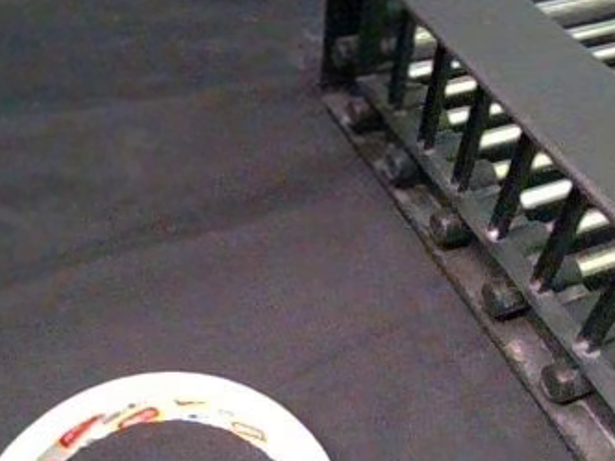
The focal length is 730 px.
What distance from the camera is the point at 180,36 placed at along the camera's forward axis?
0.337 m

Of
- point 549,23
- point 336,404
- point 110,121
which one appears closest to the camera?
point 549,23

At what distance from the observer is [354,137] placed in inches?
11.10

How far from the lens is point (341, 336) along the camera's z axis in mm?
221

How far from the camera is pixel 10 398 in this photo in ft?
0.660

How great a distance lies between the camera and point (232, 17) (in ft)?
1.149

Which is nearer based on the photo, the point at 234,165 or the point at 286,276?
the point at 286,276

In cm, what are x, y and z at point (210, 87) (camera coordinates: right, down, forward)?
(-4.0, -5.9, 31.0)

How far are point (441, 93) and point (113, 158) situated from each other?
0.401 feet

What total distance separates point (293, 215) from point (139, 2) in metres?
0.162

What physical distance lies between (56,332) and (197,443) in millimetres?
59

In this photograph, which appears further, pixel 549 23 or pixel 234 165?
pixel 234 165

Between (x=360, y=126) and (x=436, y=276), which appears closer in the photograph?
(x=436, y=276)

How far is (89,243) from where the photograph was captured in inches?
9.61

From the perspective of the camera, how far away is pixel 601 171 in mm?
143

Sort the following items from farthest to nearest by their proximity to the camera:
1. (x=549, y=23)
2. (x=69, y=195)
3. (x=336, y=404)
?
(x=69, y=195)
(x=336, y=404)
(x=549, y=23)

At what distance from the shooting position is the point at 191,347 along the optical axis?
21.6cm

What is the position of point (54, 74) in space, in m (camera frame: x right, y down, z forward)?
(-0.106, -0.065, 0.313)

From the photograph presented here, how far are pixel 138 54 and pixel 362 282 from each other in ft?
0.518

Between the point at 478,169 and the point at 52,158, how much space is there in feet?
0.507

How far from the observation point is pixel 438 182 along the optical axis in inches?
9.50

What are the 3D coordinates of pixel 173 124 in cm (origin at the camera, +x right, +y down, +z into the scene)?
(-5.3, -4.1, 29.1)

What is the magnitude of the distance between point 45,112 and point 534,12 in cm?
19.4
